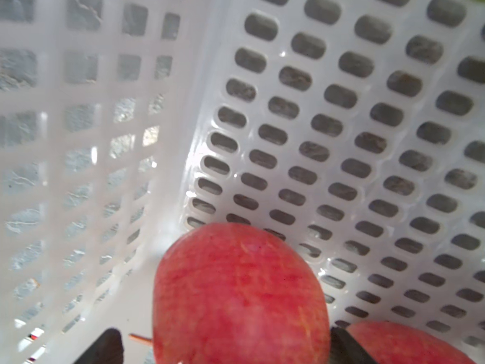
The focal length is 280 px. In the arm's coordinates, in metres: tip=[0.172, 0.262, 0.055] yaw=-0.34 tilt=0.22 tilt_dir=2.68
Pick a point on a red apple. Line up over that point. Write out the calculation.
Red apple: pixel (240, 290)
Spot straight below the gripper: (238, 262)
Error right in the image ≈ 0.007 m
Error up in the image ≈ 0.031 m (as if seen from straight overhead; perspective puts the point's pixel below the landing spot)
Image right, in the arm's axes = (cos(yaw), sin(yaw)) = (cos(-0.34), sin(-0.34)) = (0.943, -0.333)
Image up, in the arm's axes = (-sin(yaw), cos(yaw)) = (0.333, 0.943)
Move = error right × image right + error up × image up = 0.007 × (0.943, -0.333) + 0.031 × (0.333, 0.943) = (0.017, 0.027) m
Goal = tip + move = (0.172, 0.262) + (0.017, 0.027) = (0.189, 0.289) m
Distance to move = √(0.017² + 0.027²) = 0.032 m
Lined up before the move (within 0.02 m)? 0.032 ≥ 0.02, so no
